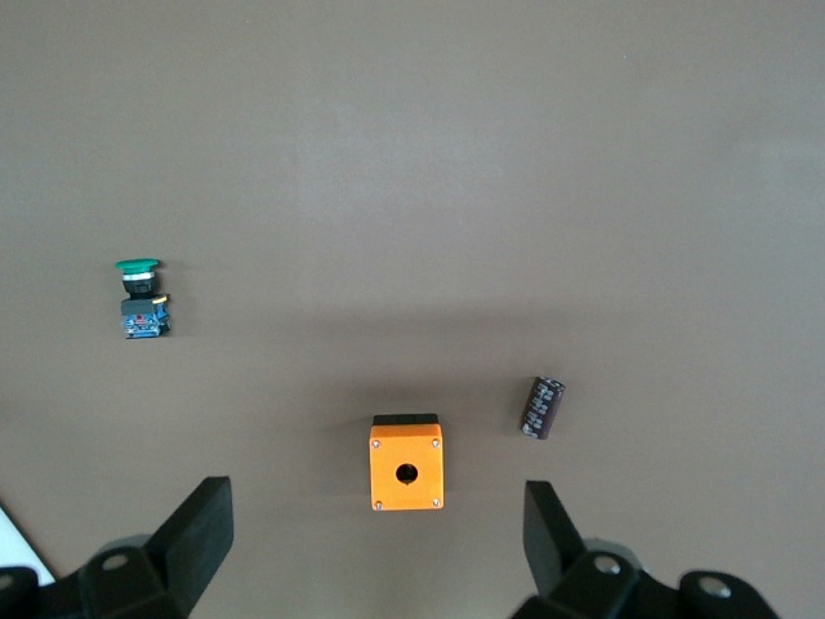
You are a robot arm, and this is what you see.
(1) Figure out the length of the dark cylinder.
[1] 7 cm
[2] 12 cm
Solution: [1] 7 cm
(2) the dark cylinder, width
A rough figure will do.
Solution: 3 cm.
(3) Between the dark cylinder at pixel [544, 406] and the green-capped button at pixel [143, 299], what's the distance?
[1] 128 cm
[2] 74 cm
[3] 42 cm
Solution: [3] 42 cm
